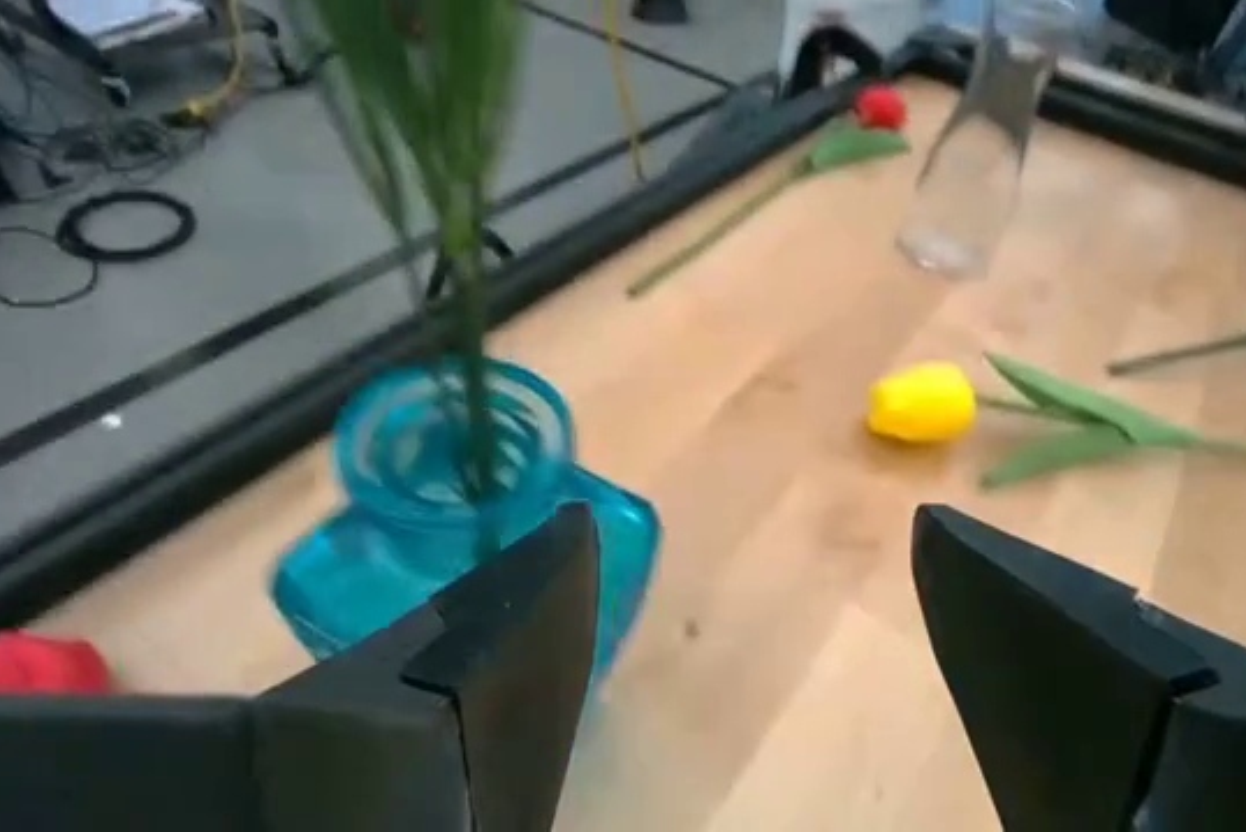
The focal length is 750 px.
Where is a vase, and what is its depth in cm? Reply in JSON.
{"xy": [966, 198], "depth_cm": 42.1}
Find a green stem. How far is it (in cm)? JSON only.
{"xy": [790, 179], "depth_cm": 50.6}
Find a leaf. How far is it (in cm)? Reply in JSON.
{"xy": [1047, 390], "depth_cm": 35.8}
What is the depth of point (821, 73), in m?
0.65
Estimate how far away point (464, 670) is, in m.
0.06
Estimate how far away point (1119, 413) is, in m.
0.36
